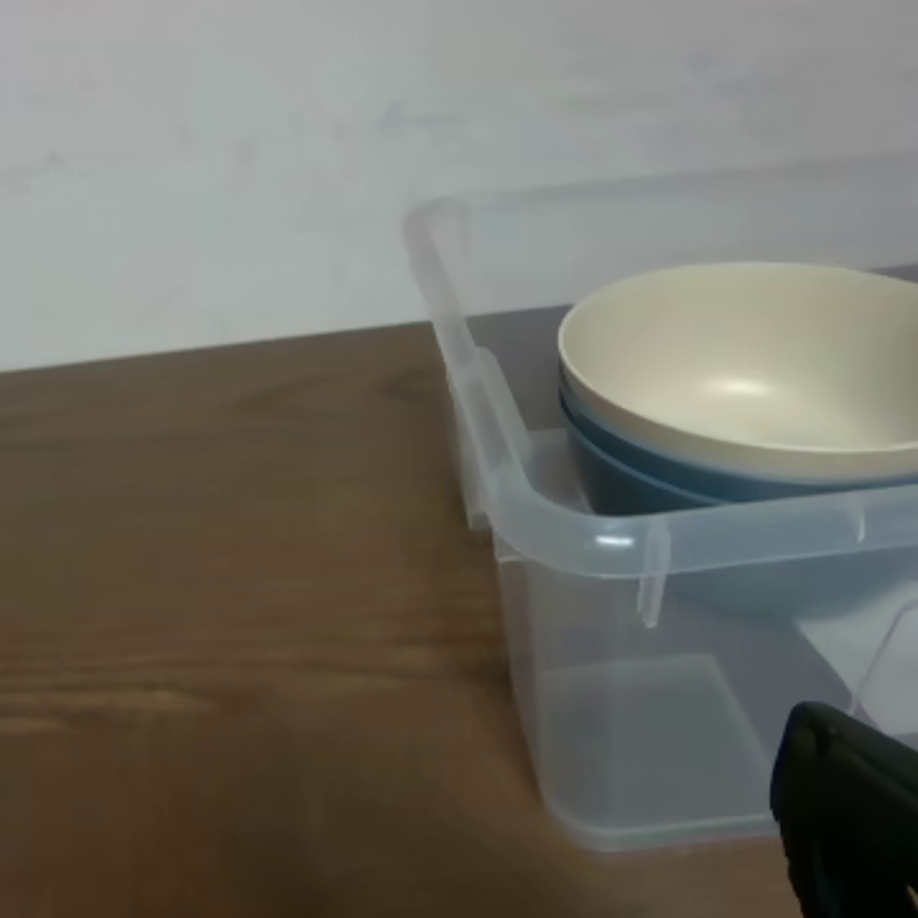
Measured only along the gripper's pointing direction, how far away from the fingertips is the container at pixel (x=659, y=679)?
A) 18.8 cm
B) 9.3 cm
B
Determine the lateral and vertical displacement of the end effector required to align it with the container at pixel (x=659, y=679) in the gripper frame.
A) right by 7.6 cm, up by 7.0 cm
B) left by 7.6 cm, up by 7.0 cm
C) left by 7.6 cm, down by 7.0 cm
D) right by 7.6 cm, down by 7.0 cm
D
